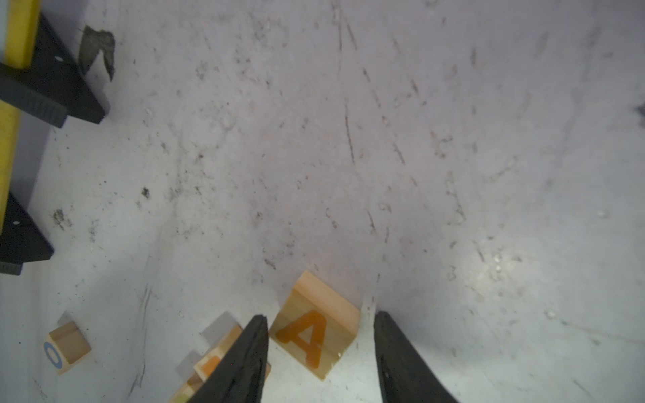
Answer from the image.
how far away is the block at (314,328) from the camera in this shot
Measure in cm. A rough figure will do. 9 cm
